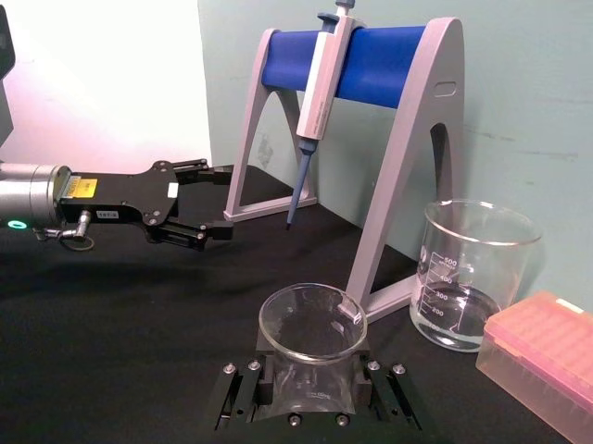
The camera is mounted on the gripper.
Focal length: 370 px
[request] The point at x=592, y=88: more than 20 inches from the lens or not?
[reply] No
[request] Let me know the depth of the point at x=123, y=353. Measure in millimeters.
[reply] 322 millimeters
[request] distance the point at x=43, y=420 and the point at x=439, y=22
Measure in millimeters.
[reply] 421 millimeters
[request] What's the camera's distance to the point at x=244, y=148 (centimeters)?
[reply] 53.4 centimeters
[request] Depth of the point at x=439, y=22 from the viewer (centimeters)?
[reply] 27.9 centimeters
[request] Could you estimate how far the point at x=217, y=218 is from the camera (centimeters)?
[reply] 57.8 centimeters
